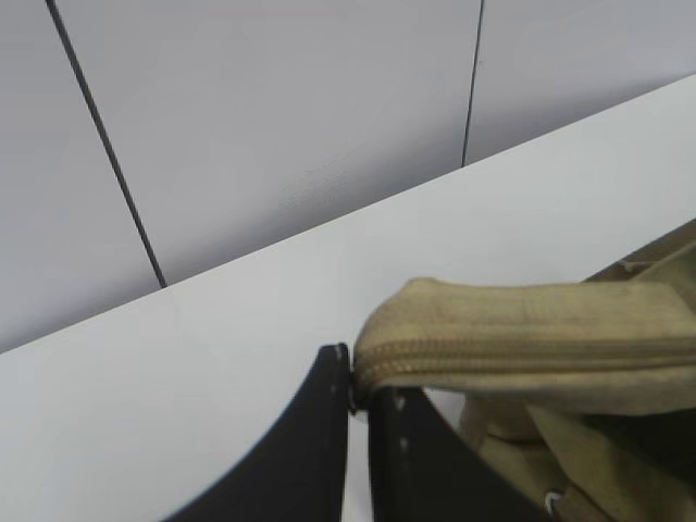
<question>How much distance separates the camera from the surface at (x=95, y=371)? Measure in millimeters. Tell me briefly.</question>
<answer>Somewhere near 419 mm.</answer>
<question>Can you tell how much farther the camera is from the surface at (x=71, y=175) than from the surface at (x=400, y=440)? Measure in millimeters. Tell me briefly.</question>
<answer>Looks like 342 mm.</answer>
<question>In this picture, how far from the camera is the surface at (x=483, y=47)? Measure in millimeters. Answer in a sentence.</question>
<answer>It's roughly 561 mm from the lens.</answer>
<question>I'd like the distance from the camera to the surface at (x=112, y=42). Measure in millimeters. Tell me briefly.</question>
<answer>Estimated at 387 mm.</answer>
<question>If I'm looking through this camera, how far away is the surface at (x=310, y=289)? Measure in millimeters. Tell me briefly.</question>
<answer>Depth: 471 mm.</answer>
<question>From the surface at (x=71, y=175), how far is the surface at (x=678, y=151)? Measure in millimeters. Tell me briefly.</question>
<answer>roughly 604 mm</answer>
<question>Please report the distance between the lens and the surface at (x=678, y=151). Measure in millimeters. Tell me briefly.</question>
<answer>Roughly 591 mm from the viewpoint.</answer>
